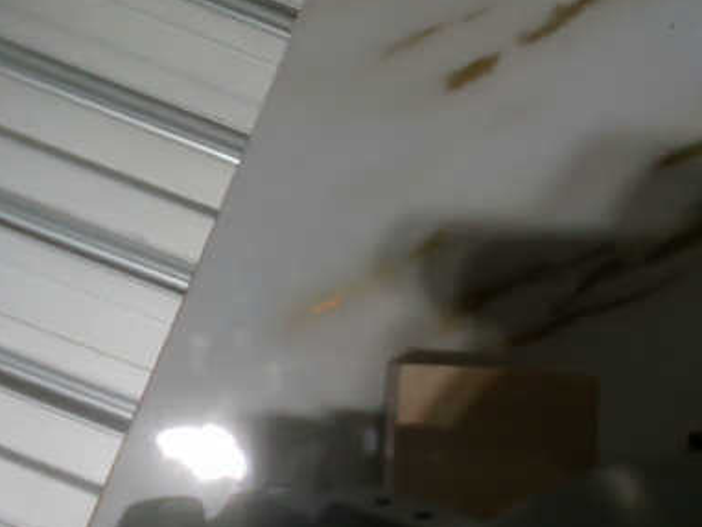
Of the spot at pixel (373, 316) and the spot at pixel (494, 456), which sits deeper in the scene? the spot at pixel (373, 316)
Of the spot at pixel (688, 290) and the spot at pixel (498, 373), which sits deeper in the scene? the spot at pixel (688, 290)
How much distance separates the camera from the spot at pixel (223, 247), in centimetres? 26.1 centimetres
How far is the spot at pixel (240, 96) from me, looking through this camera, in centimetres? 26.8 centimetres
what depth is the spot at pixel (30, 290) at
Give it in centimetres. 25.9 centimetres
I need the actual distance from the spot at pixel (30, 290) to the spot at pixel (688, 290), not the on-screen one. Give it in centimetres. 20.5 centimetres
